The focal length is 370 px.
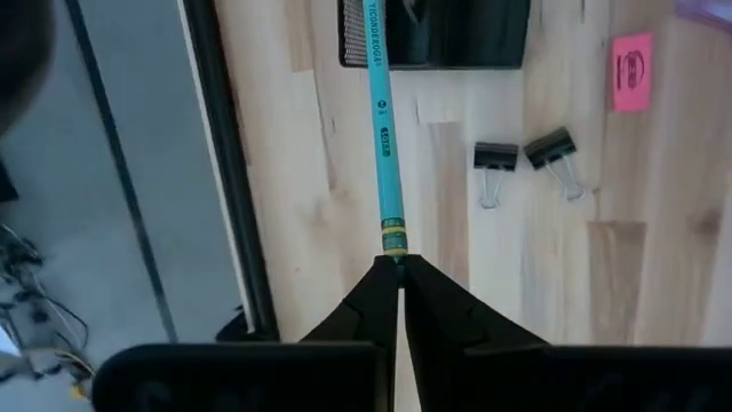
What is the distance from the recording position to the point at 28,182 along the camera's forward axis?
6.214ft

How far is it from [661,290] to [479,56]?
23.1cm

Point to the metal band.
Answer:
[392,243]

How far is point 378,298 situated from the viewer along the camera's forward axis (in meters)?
0.08

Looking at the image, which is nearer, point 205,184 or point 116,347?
point 205,184

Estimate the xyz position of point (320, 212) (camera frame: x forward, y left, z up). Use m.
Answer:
(0.374, 0.048, -0.003)

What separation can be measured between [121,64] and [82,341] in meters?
1.67

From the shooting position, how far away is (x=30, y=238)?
2.04 meters

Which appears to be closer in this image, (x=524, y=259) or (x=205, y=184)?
(x=524, y=259)

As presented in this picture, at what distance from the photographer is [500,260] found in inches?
12.83

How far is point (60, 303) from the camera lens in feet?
7.01

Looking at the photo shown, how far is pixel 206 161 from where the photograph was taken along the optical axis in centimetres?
147.4

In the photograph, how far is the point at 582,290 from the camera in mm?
309

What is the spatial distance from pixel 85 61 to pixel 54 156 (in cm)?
54.5

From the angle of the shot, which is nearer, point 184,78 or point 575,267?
point 575,267

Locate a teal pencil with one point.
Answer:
(383, 126)

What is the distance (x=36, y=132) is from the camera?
176.0 centimetres

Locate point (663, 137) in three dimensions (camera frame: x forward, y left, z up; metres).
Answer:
(0.259, -0.209, 0.051)

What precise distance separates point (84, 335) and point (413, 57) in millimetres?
2662
